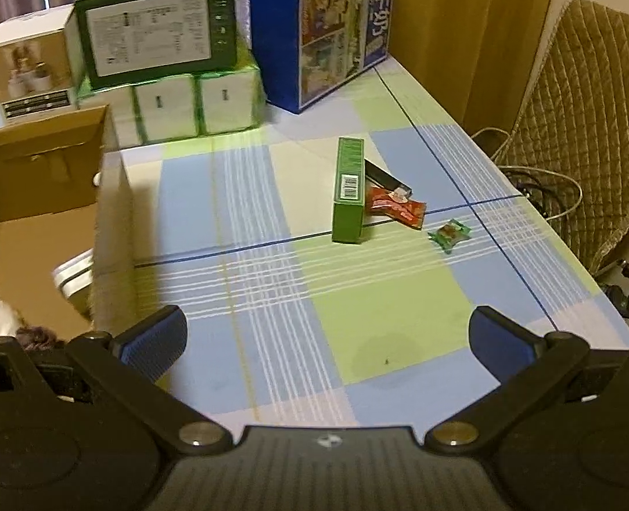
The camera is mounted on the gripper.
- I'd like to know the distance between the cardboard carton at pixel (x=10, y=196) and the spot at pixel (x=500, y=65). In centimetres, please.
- 105.6 cm
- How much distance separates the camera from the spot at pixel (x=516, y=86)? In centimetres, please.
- 99.5 cm
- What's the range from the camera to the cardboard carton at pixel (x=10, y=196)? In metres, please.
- 0.428 m
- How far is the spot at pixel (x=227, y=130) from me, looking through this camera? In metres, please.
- 0.585 m
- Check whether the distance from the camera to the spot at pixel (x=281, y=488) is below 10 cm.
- yes
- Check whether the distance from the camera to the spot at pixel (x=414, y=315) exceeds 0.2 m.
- yes
